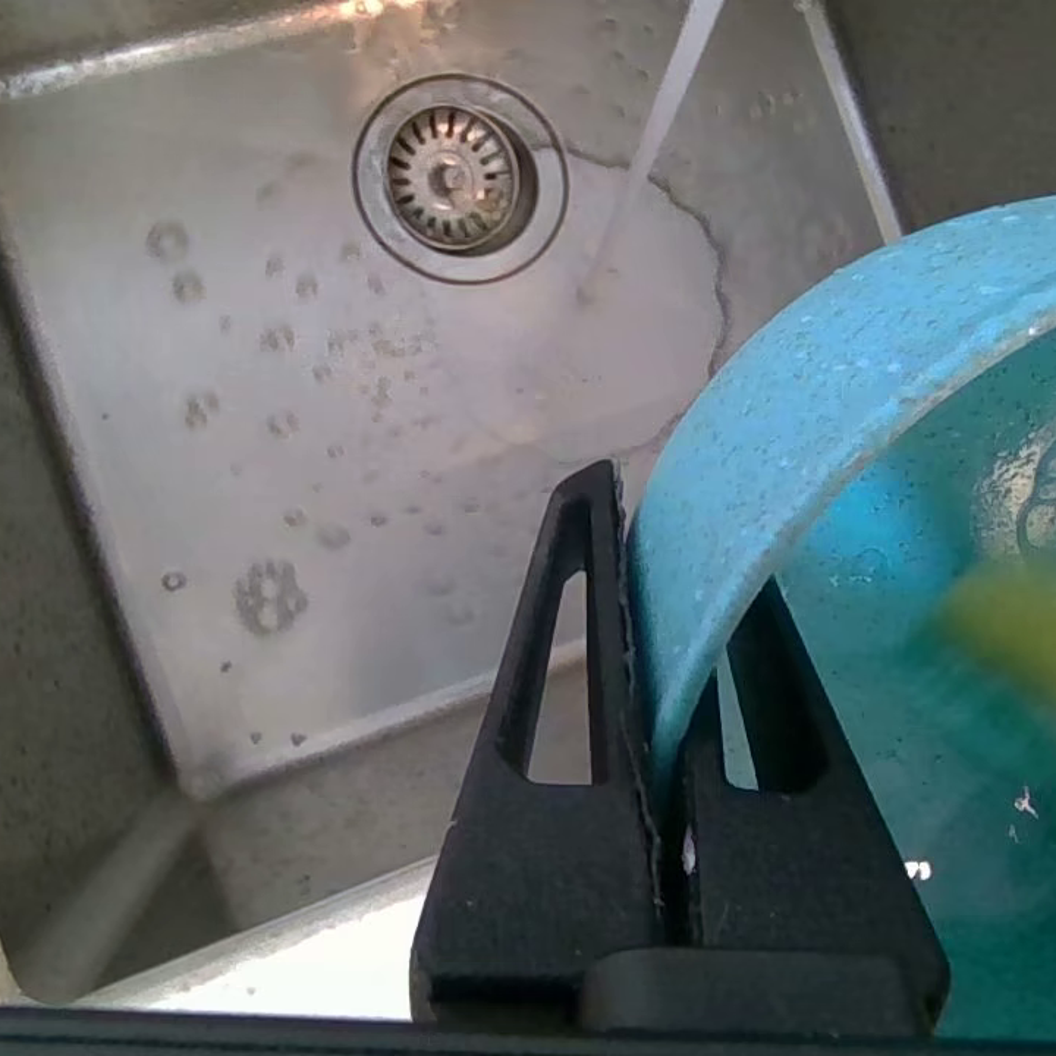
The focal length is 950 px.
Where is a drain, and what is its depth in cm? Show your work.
Location: (459, 170)
Opposite edges: (354, 178), (566, 178)
Size in pixels = 566 - 354 = 212 px
True size ≈ 12.2 cm
Distance = focal length × true size / size in pixels = 950 × 12.2 / 212 = 54.7 cm
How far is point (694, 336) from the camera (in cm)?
55.3
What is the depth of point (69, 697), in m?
0.40
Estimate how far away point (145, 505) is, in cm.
49.3
